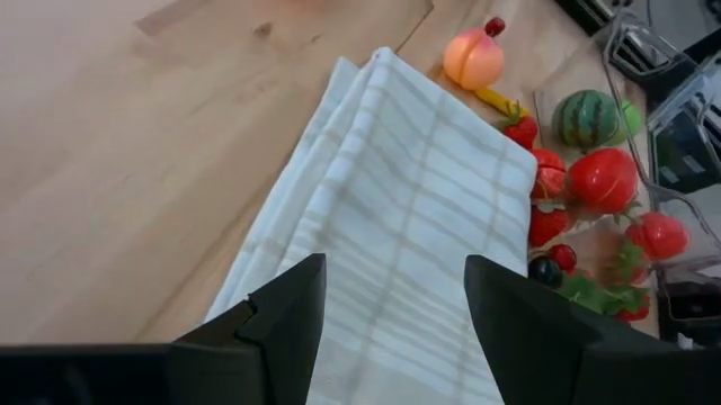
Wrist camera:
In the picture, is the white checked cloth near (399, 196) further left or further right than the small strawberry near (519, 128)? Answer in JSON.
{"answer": "left"}
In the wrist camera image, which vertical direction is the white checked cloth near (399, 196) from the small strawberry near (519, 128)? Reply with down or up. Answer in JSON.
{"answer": "down"}
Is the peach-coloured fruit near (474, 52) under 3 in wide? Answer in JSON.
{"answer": true}
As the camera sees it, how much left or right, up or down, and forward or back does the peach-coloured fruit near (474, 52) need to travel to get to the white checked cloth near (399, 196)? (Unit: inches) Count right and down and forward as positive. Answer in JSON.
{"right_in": -3.0, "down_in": 5.2, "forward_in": -3.7}
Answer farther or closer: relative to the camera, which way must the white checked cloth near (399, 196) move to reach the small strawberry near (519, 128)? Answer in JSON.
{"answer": "farther"}
